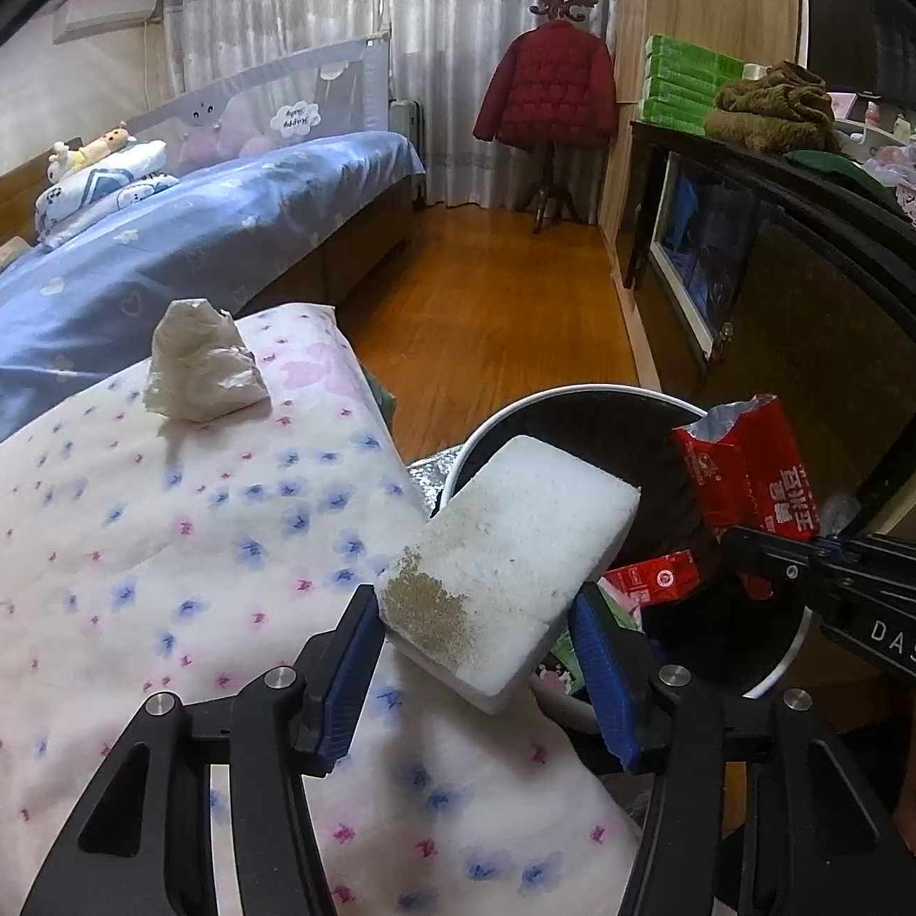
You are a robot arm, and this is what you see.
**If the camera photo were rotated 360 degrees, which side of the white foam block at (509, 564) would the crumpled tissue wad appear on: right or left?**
left

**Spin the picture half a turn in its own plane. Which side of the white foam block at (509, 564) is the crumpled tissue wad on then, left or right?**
right

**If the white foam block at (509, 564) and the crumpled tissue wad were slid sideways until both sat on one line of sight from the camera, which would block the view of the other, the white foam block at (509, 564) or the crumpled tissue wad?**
the white foam block

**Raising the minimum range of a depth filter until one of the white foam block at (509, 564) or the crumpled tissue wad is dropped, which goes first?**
the white foam block

